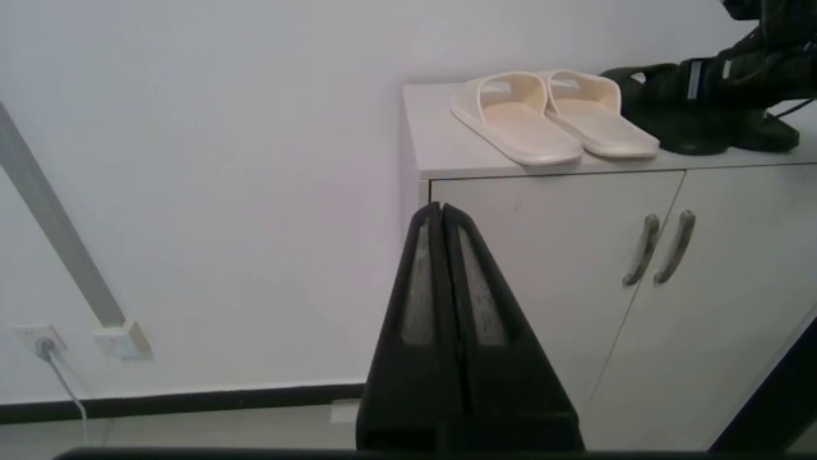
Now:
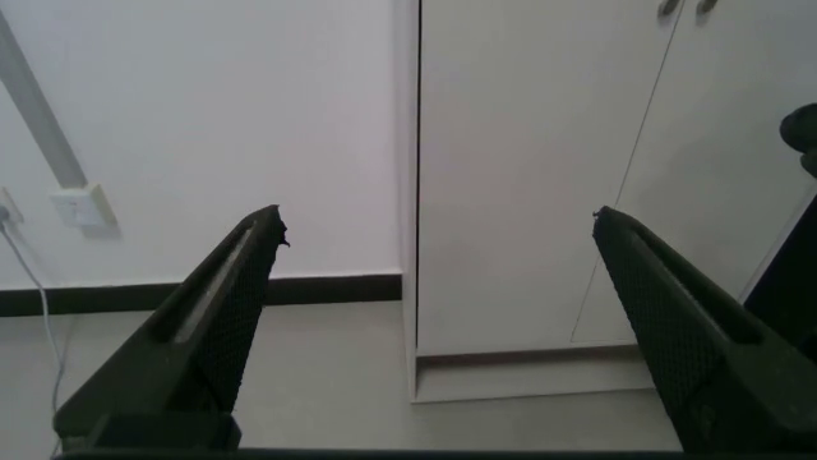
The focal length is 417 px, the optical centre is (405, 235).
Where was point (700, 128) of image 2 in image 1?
[659, 343]
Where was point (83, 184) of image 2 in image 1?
[122, 322]
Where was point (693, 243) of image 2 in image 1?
[655, 408]
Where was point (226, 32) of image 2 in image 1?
[250, 211]
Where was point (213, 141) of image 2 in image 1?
[238, 288]
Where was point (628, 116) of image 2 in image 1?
[599, 341]
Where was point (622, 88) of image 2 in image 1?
[594, 326]
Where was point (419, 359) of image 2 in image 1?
out of view
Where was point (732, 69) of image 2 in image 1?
[684, 310]
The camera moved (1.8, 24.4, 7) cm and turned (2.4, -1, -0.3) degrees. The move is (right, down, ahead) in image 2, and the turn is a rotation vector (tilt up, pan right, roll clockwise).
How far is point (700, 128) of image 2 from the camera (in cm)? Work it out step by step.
In image 1: (659, 343)
Lens distortion: small
With the camera's turn undone = (659, 343) rotated by (-2.4, 1, 0.3) degrees = (672, 365)
Shift in y = 365 − 128 = 237 px
Pixels from centre = 365 − 235 = 130 px
Depth = (focal length × move down − pixels from centre × move ahead) / shift = (417 × 24.4 − 130 × 7) / 237 = (10174.8 − 910) / 237 = 9264.8 / 237 = 39.1 cm
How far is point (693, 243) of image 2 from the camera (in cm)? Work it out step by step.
In image 1: (655, 408)
Lens distortion: small
With the camera's turn undone = (655, 408) rotated by (-2.4, 1, 0.3) degrees = (669, 432)
Shift in y = 432 − 243 = 189 px
Pixels from centre = 432 − 235 = 197 px
Depth = (focal length × move down − pixels from centre × move ahead) / shift = (417 × 24.4 − 197 × 7) / 189 = (10174.8 − 1379) / 189 = 8795.8 / 189 = 46.5 cm
